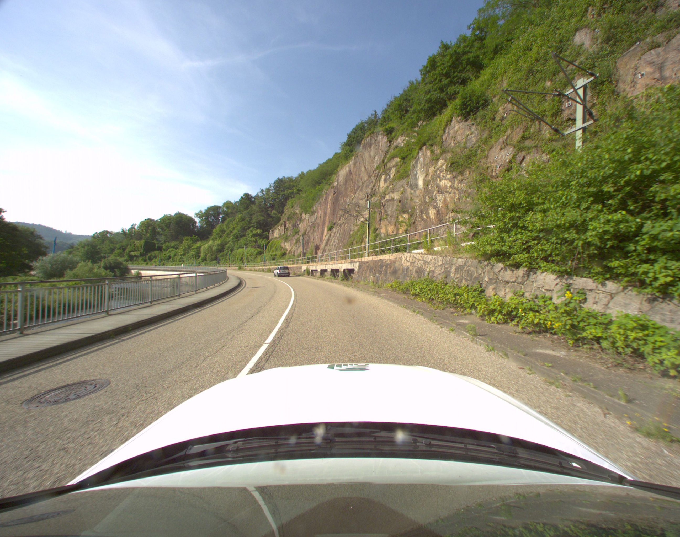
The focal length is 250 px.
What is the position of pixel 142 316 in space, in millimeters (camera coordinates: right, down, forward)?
(-6673, 1599, 8387)

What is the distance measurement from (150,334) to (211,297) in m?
7.16

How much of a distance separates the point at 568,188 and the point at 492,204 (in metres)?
1.75

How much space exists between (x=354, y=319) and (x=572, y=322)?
488 cm

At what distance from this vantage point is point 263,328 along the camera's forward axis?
672 centimetres

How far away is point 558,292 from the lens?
509cm

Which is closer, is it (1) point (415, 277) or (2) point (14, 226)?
(1) point (415, 277)

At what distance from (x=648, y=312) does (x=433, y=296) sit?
6108mm

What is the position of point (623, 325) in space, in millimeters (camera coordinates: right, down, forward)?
(3857, 803, 3514)

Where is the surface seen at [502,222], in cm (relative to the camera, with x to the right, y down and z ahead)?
(397, -110, 640)

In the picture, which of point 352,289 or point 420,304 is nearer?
point 420,304

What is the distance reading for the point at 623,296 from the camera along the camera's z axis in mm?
3998

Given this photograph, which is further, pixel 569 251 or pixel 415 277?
pixel 415 277

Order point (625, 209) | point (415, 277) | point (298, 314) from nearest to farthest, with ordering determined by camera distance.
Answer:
point (625, 209) < point (298, 314) < point (415, 277)

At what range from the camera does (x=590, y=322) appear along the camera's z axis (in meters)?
3.89

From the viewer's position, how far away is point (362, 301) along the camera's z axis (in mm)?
11624

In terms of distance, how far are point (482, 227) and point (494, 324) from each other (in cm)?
303

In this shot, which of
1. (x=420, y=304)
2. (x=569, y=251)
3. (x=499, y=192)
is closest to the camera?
(x=569, y=251)

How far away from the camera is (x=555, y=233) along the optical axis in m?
4.60

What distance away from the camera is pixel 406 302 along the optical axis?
1007 centimetres

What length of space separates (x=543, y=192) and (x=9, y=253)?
227ft

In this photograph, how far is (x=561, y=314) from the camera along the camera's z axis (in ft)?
15.5

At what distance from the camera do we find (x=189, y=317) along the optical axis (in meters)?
9.09
